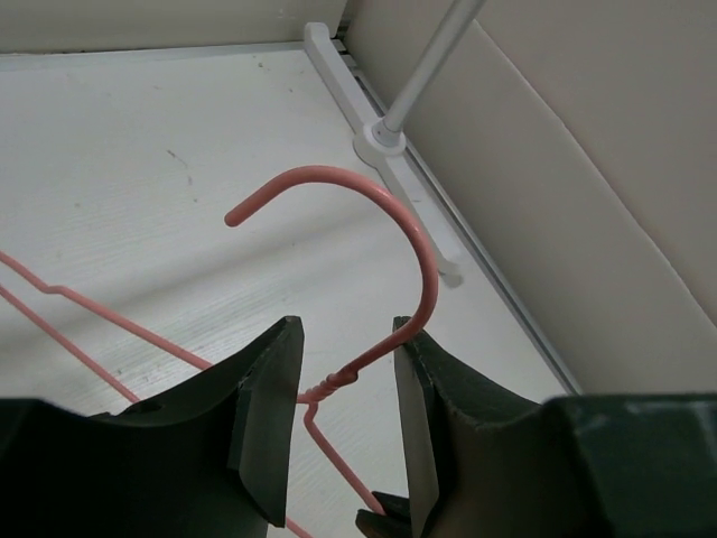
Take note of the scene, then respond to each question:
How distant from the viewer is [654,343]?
462mm

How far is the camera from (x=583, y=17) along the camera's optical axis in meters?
0.41

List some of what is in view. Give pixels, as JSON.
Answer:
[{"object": "hanger", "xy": [327, 385]}, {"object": "hook", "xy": [372, 187]}]

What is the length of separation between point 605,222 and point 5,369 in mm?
535

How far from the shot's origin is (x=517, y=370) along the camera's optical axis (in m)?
0.48

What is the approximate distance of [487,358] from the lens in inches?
18.39

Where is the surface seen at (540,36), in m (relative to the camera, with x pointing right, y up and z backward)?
(0.184, 0.245, -0.445)

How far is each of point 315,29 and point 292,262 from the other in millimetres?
325

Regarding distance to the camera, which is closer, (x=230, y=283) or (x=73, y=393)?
(x=73, y=393)

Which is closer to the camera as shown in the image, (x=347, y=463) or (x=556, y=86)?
(x=347, y=463)

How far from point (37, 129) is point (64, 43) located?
0.397 ft

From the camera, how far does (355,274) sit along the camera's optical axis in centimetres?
44.1

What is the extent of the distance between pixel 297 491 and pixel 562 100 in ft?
1.47

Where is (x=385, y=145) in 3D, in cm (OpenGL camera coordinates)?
(2.8, 14.9, -50.3)

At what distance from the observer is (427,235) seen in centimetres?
48.5

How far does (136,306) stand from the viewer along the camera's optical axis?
1.111 ft

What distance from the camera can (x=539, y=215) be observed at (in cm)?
51.0

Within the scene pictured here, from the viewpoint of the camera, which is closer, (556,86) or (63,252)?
(63,252)
